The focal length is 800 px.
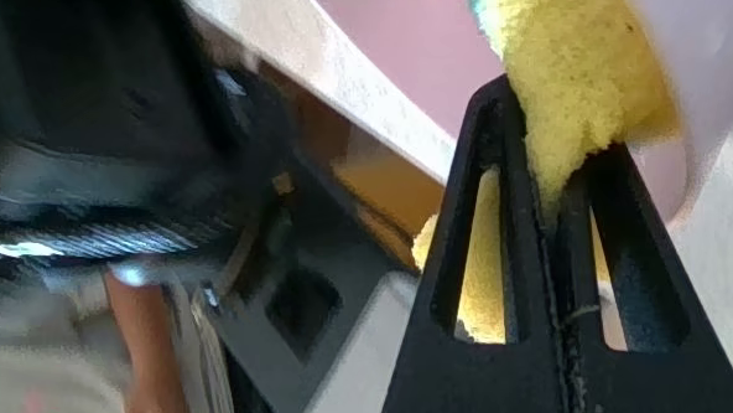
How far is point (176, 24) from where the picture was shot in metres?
0.19

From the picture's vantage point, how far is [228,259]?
572 mm

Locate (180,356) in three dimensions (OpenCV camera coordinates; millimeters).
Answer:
(-240, 192, 1097)

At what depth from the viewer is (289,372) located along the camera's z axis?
554 mm

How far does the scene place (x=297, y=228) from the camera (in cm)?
55.5

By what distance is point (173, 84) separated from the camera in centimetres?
18.2

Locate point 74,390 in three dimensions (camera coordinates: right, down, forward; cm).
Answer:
(-37.5, 23.4, 110.9)

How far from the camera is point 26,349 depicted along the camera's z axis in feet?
3.54

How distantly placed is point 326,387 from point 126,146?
0.38 meters

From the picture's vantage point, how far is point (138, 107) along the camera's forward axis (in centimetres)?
17.4

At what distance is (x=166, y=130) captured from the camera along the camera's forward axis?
0.573 ft

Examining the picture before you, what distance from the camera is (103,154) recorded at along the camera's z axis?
164 mm

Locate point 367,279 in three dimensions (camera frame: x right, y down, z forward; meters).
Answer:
(0.001, 0.044, 0.505)
